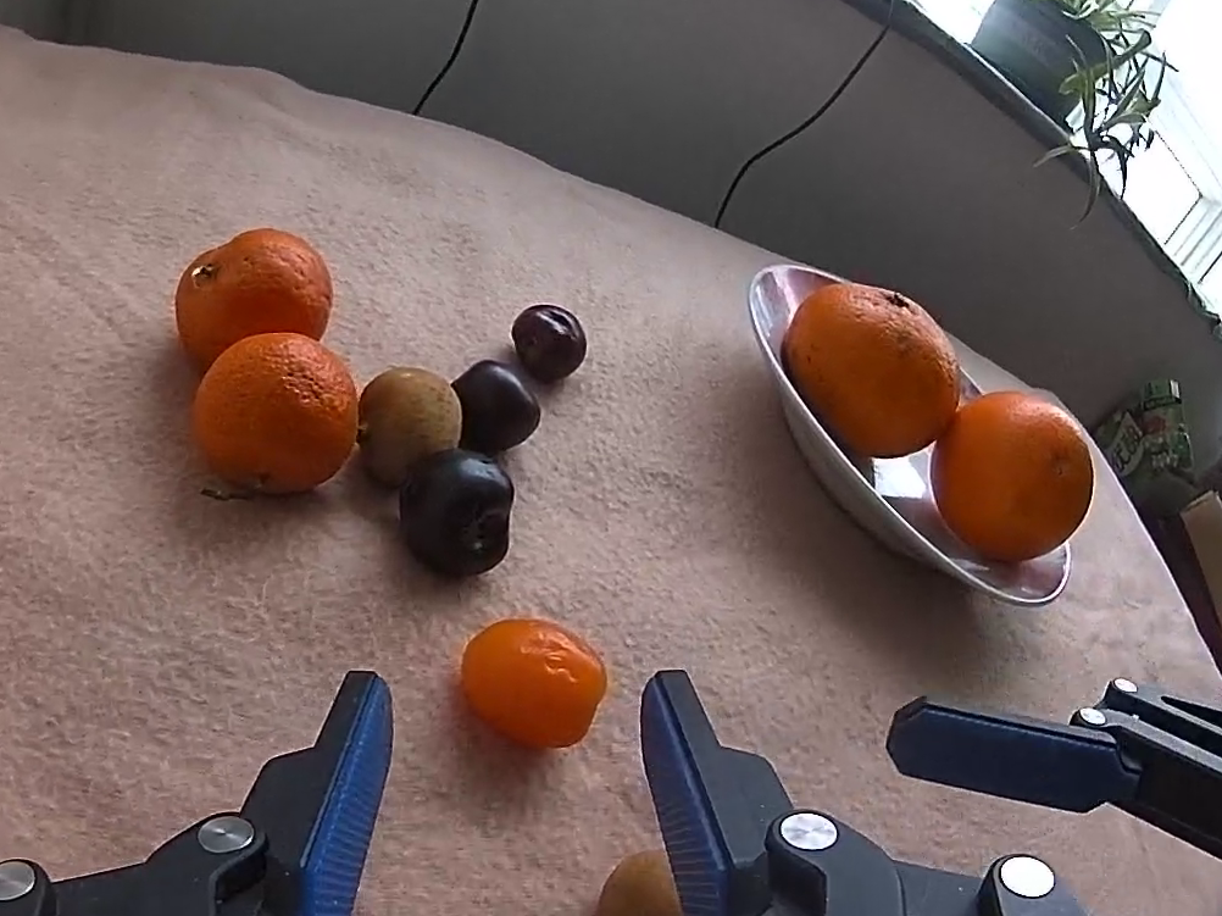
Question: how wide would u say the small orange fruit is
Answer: about 2.9 centimetres

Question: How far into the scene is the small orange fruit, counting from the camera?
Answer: about 13.8 centimetres

